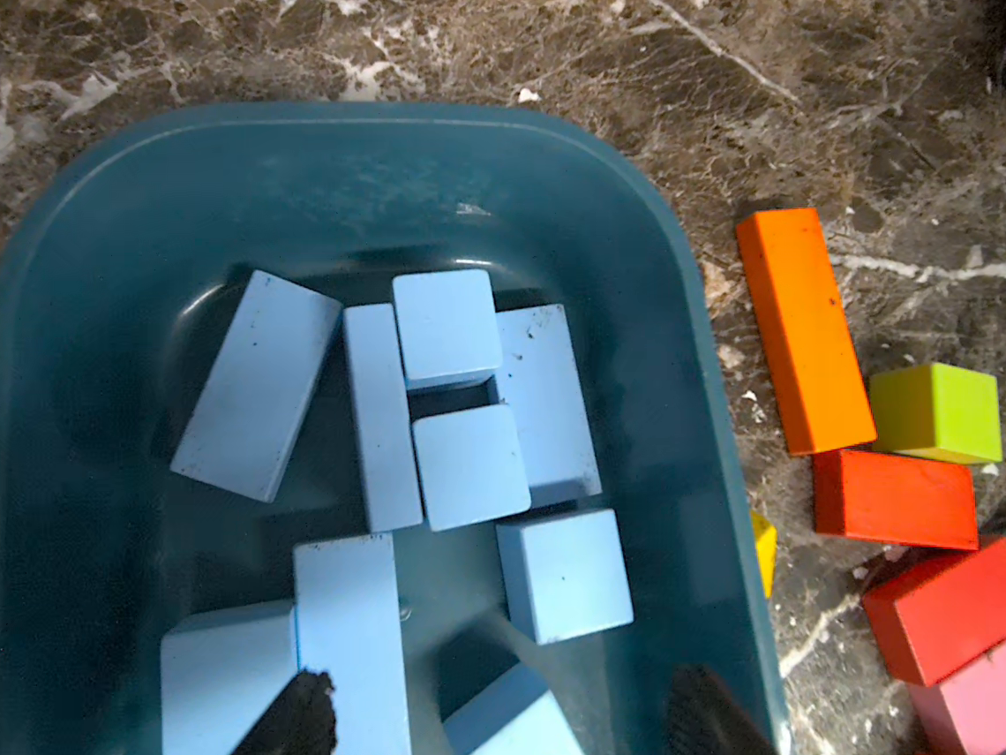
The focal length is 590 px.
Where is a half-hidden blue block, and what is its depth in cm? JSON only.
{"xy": [255, 396], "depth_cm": 17.4}
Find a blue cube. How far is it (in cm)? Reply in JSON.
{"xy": [561, 558], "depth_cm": 16.9}
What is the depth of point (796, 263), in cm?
23.3
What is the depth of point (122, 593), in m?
0.158
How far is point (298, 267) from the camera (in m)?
0.198
